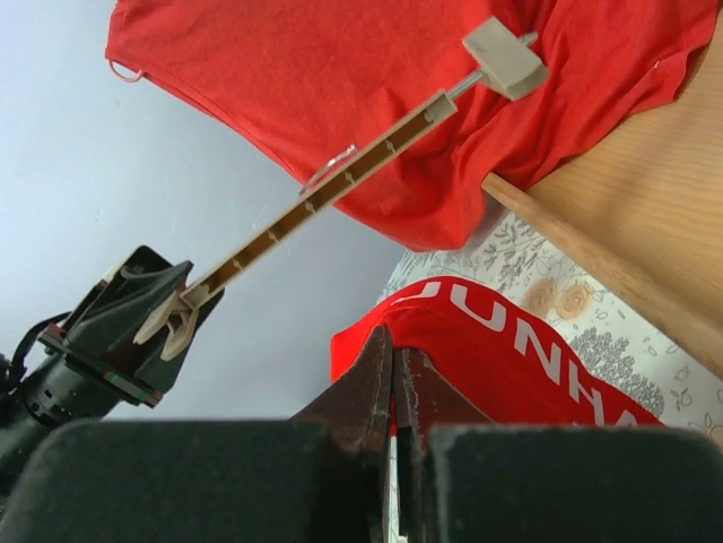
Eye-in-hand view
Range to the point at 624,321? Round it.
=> About 28 cm.
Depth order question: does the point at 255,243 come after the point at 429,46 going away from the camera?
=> No.
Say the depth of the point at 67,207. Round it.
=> About 70 cm.
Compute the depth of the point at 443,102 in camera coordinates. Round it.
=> About 24 cm.
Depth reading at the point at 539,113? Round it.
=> About 43 cm.
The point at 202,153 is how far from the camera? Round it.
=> About 71 cm.
